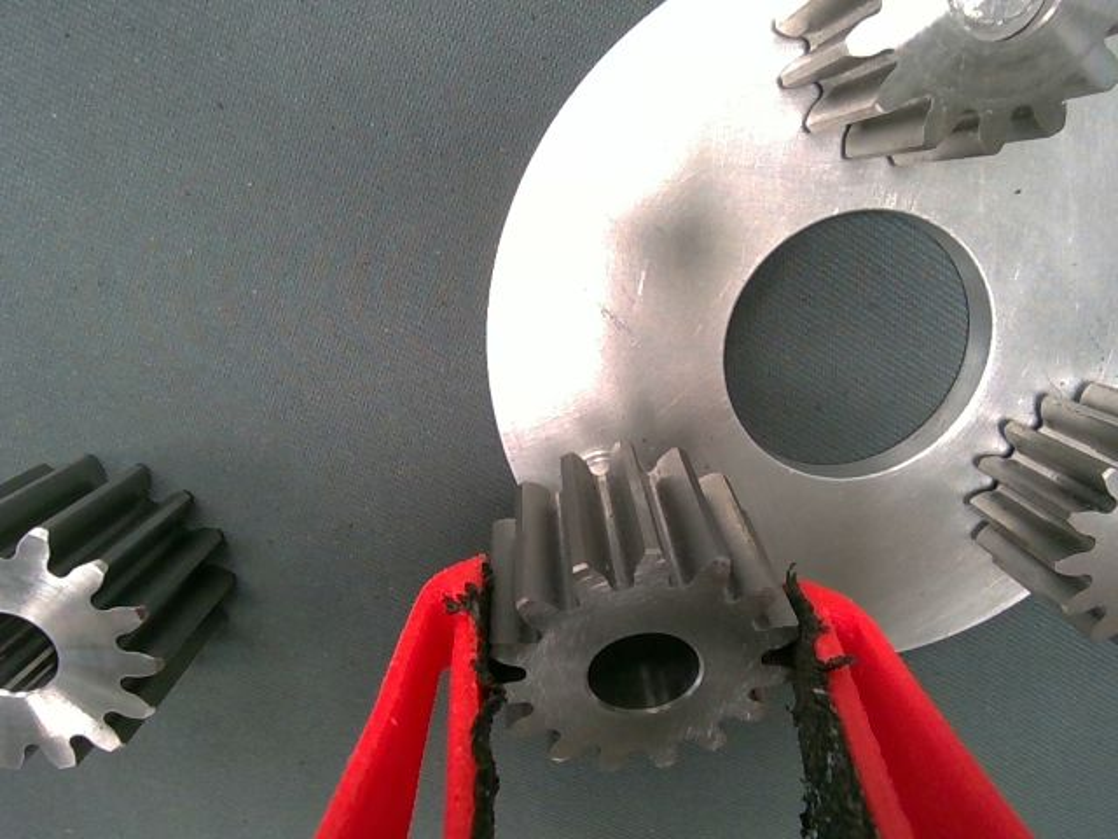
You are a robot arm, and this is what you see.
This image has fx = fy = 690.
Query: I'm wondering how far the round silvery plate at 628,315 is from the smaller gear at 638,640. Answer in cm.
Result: 5.9
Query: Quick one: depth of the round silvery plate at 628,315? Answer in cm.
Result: 12.6
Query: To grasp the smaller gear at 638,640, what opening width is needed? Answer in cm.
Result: 3.8
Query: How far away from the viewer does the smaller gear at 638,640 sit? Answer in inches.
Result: 3.7
